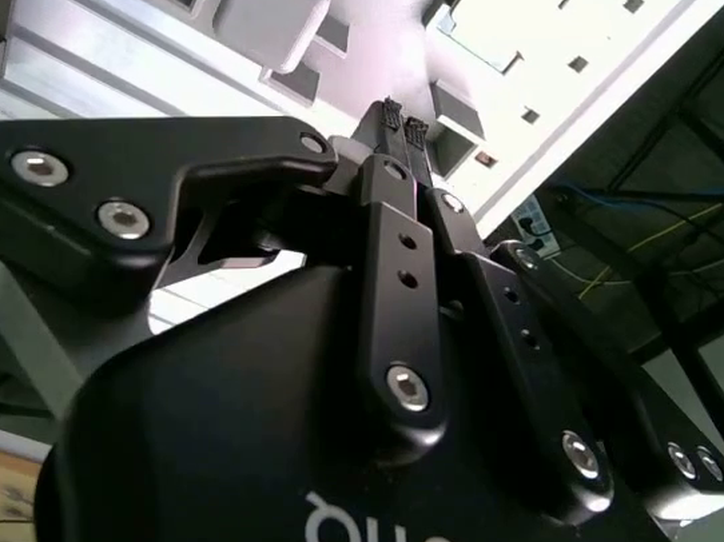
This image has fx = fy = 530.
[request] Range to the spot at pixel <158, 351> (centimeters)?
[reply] Roughly 6.5 cm.
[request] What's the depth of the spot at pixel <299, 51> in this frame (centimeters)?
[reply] Around 16.7 cm.
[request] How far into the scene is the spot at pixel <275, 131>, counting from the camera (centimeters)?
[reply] Somewhere near 11.0 cm.
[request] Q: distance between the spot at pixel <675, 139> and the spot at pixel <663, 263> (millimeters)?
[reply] The distance is about 407 mm.
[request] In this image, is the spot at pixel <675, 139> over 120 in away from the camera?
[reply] no
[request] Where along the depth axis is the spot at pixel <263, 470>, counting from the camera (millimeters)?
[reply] Around 61 mm.
